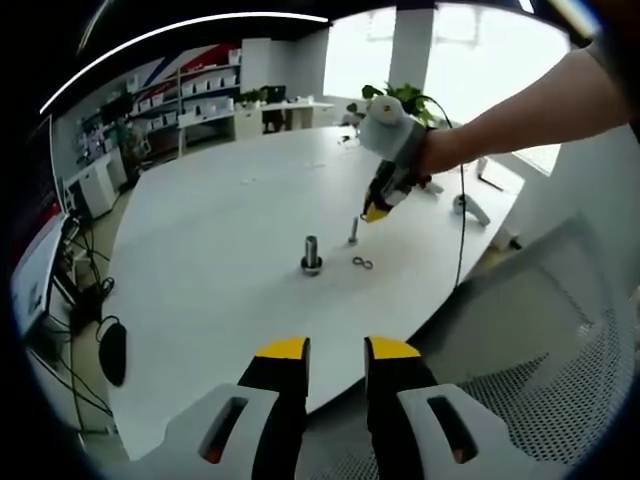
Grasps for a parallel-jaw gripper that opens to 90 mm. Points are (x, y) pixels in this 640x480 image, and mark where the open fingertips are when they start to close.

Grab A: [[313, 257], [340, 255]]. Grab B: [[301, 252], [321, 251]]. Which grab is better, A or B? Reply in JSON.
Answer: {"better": "B", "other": "finger_hits_object"}

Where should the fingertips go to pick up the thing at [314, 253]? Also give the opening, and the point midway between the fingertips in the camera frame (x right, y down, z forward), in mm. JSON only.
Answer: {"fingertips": [[296, 250], [327, 259]], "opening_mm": 54, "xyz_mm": [-35, 18, 337]}

